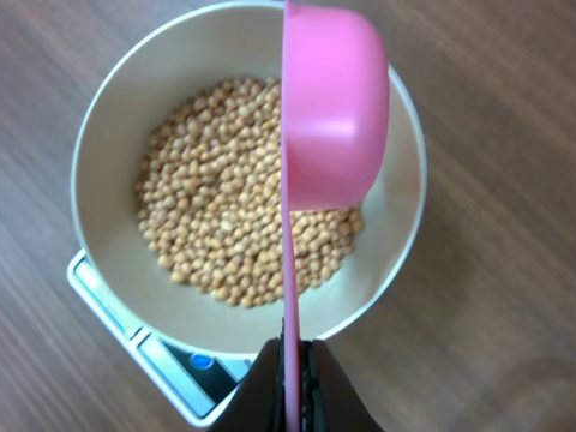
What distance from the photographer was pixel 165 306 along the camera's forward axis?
0.200 metres

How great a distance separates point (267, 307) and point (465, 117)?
0.616 feet

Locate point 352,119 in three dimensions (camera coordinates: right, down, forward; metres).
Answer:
(0.021, -0.031, 0.126)

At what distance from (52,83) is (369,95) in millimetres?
297

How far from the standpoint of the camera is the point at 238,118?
23.1 centimetres

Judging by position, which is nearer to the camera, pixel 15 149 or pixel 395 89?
pixel 395 89

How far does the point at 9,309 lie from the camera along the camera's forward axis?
0.997 ft

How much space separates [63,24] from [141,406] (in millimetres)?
308

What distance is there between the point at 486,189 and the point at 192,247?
0.197 m

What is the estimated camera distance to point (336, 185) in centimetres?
14.0

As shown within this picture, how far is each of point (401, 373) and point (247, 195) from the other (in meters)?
0.157

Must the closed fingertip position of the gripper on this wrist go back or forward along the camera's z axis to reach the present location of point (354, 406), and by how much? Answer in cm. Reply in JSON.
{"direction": "back", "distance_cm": 3.3}

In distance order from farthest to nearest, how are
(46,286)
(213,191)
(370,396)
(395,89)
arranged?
(46,286) → (370,396) → (213,191) → (395,89)

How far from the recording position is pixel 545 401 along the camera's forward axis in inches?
9.60

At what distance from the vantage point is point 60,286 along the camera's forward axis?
29.9cm

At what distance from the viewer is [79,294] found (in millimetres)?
296

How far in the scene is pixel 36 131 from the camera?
0.315 metres

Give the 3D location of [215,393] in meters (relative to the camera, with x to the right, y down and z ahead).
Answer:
(-0.048, 0.117, 0.257)

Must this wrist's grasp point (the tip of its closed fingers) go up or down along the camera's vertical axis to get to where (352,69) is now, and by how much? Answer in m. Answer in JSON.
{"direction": "up", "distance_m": 0.083}

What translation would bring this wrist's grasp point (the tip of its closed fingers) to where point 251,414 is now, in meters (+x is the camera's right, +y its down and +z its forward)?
(-0.008, -0.004, -0.035)

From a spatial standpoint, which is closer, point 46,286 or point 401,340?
point 401,340

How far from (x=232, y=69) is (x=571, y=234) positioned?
0.242 metres

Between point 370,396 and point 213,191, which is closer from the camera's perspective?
point 213,191

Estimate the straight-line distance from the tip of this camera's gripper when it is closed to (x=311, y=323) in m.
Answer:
0.095

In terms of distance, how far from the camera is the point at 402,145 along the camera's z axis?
181mm

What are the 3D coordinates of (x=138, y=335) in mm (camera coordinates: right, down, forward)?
(-103, 83, 271)

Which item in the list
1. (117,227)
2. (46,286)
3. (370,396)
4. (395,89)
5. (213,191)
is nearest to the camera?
(395,89)
